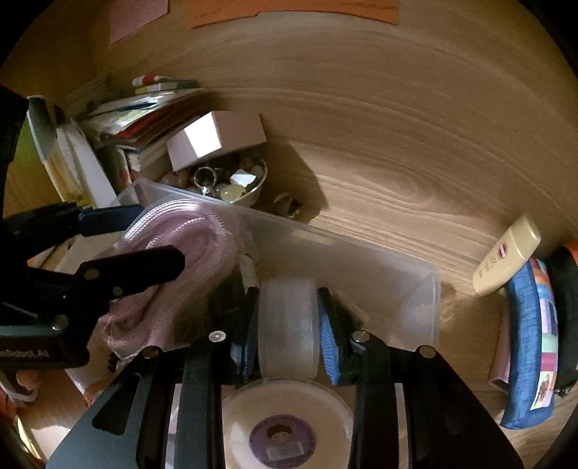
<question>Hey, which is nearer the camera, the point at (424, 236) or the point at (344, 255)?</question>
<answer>The point at (344, 255).</answer>
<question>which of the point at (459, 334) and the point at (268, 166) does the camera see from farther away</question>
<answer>The point at (268, 166).</answer>
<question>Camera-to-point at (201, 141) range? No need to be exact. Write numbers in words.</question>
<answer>One hundred sixty-four millimetres.</answer>
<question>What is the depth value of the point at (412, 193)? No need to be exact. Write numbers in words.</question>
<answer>One hundred ninety-four millimetres.</answer>
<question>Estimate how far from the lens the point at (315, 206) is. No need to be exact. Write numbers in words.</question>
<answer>Two hundred fifty-seven millimetres.</answer>
